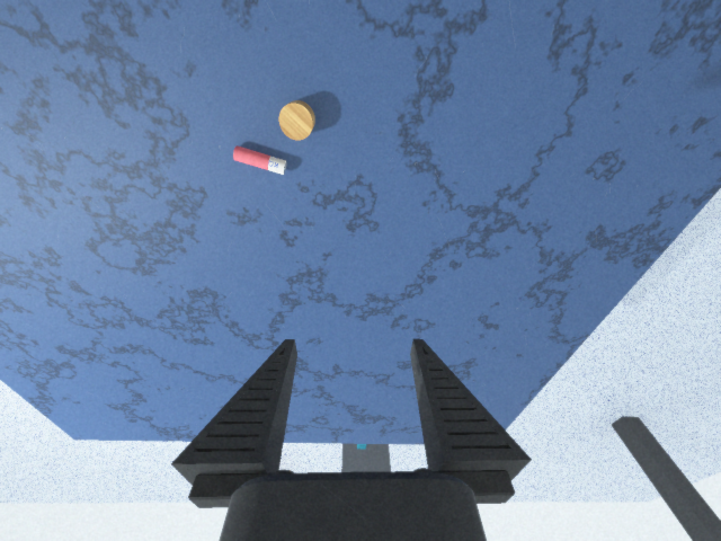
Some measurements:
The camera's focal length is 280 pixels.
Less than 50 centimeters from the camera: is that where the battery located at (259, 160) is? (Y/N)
Y
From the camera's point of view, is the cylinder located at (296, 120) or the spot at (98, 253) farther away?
The spot at (98, 253) is further away.
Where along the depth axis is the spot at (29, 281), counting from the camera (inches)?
Close to 15.1 inches.
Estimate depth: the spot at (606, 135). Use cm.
Around 28.7 centimeters.
